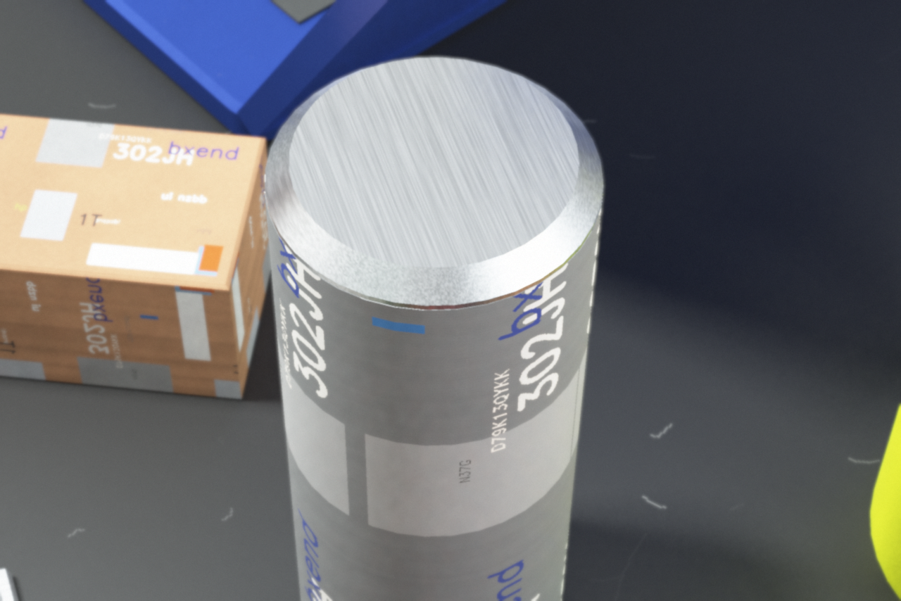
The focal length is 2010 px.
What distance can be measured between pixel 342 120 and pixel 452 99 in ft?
0.059

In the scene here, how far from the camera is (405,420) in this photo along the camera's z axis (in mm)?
320

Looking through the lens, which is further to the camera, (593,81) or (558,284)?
(593,81)

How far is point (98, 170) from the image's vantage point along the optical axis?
438 millimetres

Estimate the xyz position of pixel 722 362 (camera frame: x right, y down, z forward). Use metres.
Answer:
(0.062, 0.014, 0.456)

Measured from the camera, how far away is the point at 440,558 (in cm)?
35.1

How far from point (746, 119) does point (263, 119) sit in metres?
0.122

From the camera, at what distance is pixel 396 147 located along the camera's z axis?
1.024 ft

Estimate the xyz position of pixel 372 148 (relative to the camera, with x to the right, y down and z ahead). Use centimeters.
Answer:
(-1.2, -2.4, 31.2)

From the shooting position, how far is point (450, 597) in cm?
36.1

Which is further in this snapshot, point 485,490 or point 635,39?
point 635,39

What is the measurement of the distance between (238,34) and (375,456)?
203 millimetres

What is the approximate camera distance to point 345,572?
0.363m

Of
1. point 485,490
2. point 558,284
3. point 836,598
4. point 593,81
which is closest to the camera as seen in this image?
point 558,284

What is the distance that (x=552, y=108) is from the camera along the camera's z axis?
0.318m

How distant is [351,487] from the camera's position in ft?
1.116

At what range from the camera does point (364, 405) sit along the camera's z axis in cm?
32.0

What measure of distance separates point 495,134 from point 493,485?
0.061 m

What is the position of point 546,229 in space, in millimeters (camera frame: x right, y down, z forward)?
(14, -11, 302)

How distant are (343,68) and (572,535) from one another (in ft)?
0.400

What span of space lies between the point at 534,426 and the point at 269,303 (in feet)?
0.484

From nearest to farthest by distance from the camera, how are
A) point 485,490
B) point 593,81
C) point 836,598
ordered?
point 485,490 < point 836,598 < point 593,81
